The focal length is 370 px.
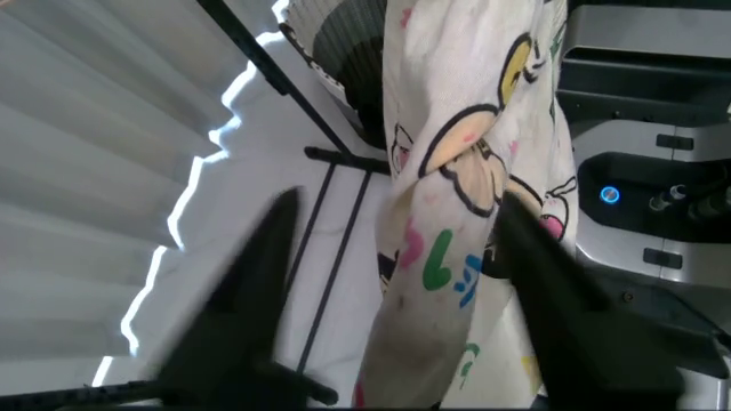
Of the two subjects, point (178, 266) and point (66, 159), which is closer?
point (66, 159)

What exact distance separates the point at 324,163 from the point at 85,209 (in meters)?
0.816

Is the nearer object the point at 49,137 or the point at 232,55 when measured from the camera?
the point at 49,137

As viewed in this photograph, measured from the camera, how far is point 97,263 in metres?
1.331

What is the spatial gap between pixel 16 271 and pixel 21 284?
0.049 metres

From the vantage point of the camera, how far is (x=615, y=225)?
1.032 feet

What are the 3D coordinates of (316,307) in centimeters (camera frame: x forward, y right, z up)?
(116.3, -14.7, -31.2)

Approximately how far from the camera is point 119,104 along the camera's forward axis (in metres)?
1.231

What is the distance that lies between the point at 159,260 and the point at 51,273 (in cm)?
32.7

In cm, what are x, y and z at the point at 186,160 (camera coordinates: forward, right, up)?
(154.4, -74.1, 20.1)

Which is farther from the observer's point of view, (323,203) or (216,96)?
(216,96)

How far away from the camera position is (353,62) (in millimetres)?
1258

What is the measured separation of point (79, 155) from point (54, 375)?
30.76 inches

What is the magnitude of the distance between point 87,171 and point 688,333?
1.523 meters

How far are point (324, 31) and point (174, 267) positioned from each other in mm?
1014

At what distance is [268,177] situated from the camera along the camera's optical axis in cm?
139.6

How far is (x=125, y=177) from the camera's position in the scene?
1.350m

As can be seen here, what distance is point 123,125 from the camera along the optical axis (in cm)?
129.4

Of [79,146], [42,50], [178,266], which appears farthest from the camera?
[178,266]

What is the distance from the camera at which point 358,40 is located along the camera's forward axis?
123.6 cm

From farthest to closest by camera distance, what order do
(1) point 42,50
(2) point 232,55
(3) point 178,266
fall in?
1. (2) point 232,55
2. (3) point 178,266
3. (1) point 42,50

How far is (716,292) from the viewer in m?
0.282

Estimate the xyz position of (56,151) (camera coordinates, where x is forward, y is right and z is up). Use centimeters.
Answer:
(113.0, -95.1, 17.7)
